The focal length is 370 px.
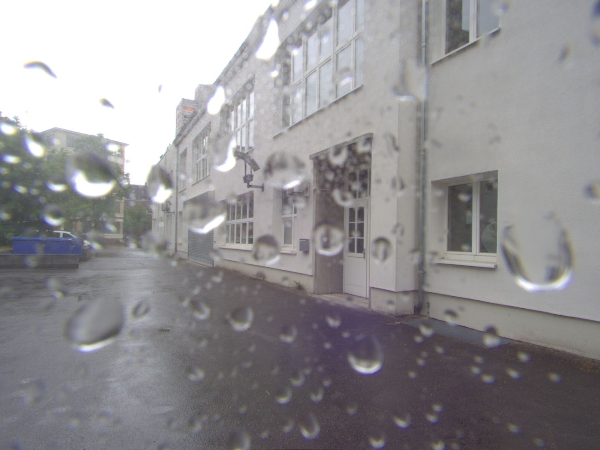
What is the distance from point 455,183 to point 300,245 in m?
4.50

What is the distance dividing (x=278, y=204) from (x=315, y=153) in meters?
3.01

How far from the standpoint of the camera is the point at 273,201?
12.1m

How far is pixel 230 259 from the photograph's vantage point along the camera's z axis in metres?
16.1

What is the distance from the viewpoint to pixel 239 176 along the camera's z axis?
1538 centimetres

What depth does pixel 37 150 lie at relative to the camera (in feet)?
84.1

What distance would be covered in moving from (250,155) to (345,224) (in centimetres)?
595

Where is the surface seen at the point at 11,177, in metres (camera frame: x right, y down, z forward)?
(-16.18, -2.56, 20.67)

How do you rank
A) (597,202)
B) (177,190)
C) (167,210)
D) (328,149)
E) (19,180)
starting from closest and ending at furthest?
(597,202) → (328,149) → (19,180) → (177,190) → (167,210)

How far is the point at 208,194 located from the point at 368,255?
11.7 meters

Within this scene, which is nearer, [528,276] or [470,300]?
[528,276]

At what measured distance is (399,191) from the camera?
7.00 m

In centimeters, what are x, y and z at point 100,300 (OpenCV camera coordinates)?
(-469, 170, 862)

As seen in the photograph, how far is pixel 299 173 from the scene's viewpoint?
34.6 feet

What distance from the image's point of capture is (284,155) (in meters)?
11.5

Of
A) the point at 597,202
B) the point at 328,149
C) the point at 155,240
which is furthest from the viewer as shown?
the point at 155,240

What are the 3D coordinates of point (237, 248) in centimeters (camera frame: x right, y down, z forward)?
(-261, 93, 1527)

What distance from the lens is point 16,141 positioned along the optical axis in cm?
2165

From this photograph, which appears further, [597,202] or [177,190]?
[177,190]

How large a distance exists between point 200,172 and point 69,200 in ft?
32.2

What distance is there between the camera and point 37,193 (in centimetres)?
2284

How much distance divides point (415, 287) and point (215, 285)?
21.3 feet

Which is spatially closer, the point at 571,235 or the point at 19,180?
the point at 571,235
